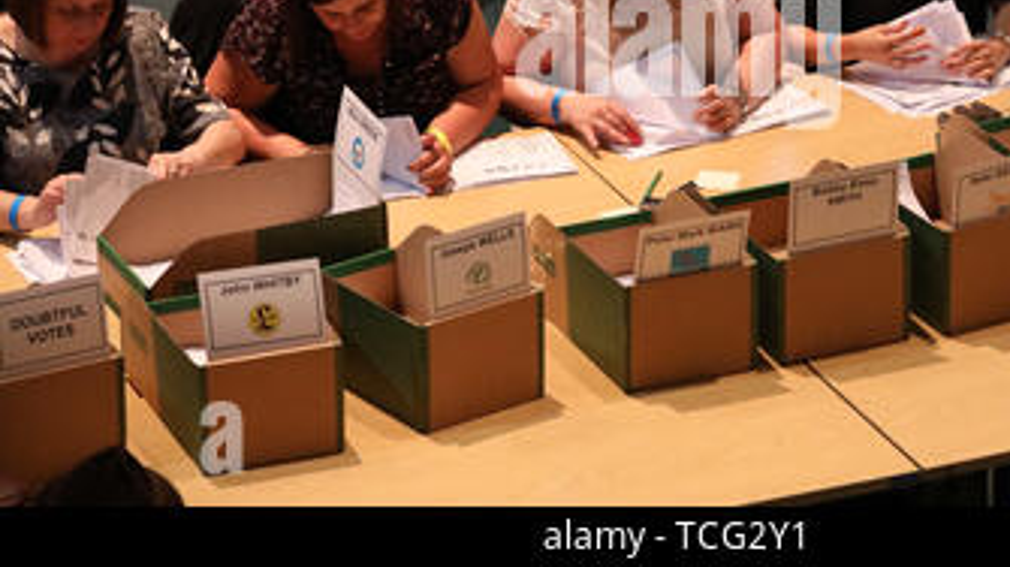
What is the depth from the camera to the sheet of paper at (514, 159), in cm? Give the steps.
Edges: (451, 168), (570, 152)
Real size across the line of sight ≈ 23.8 cm
Size in the image = sqrt((570 - 451)^2 + (168 - 152)^2) = 120 px
Focal length ≈ 3990 px
Distance from the camera = focal length * real size / size in the image = 3990 * 23.8 / 120 = 791.4 cm
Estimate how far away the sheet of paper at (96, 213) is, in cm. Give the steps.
Edges: (135, 163), (66, 263)
Real size across the line of sight ≈ 21.1 cm
Size in the image = sqrt((135 - 66)^2 + (263 - 163)^2) = 121 px
Distance from the camera = focal length * real size / size in the image = 3990 * 21.1 / 121 = 695.8 cm
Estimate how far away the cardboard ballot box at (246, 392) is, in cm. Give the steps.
Edges: (148, 402), (344, 402)
Real size across the line of sight ≈ 29.3 cm
Size in the image = 344 - 148 = 196 px
Distance from the camera = focal length * real size / size in the image = 3990 * 29.3 / 196 = 596.5 cm
